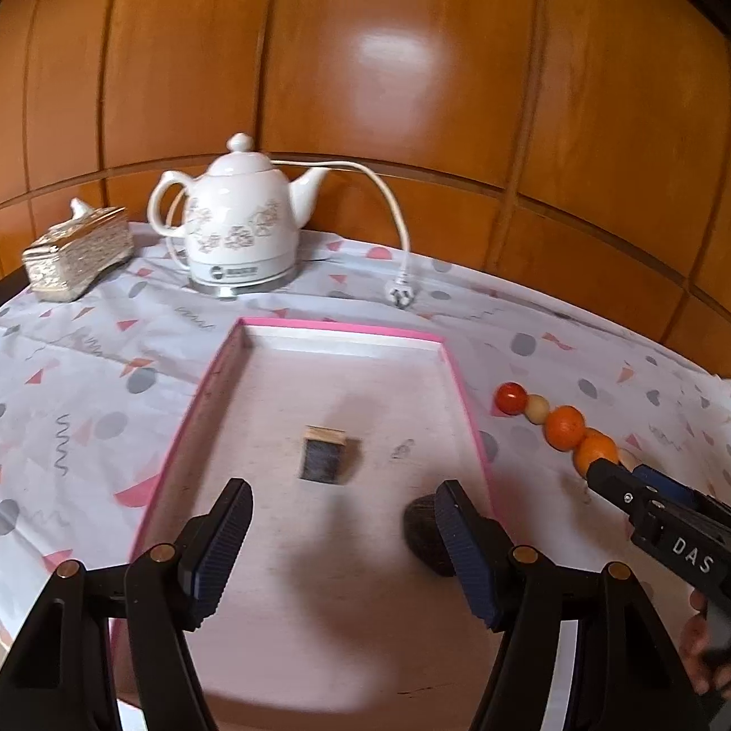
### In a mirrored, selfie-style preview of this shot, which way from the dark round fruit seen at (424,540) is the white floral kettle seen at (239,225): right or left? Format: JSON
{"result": "right"}

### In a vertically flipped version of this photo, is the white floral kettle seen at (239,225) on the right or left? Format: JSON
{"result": "left"}

